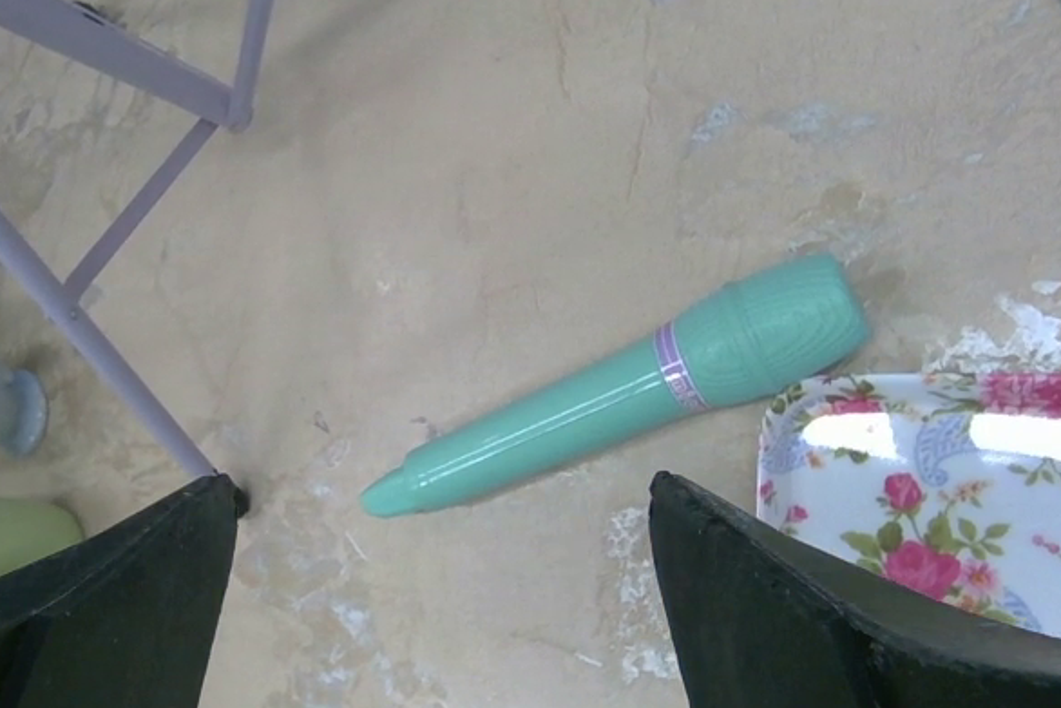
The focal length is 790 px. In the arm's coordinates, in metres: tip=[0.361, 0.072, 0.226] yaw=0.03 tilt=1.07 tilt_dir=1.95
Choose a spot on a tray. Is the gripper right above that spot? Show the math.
Tray: pixel (996, 486)
Spot straight below the gripper: (707, 529)
Error right in the picture: about 0.101 m
Error up in the picture: about 0.015 m
Picture right, in the arm's axes = (cos(yaw), sin(yaw)) = (cos(0.03), sin(0.03)) = (1.000, 0.030)
Picture up, in the arm's axes = (-sin(yaw), cos(yaw)) = (-0.030, 1.000)
Move = error right * picture right + error up * picture up = 0.101 * (1.000, 0.030) + 0.015 * (-0.030, 1.000) = (0.101, 0.018) m
Target = tip + move = (0.361, 0.072) + (0.101, 0.018) = (0.462, 0.090) m
Length of the move = sqrt(0.101^2 + 0.018^2) = 0.103 m
Lined up (within 0.02 m)? 0.103 >= 0.02, so no
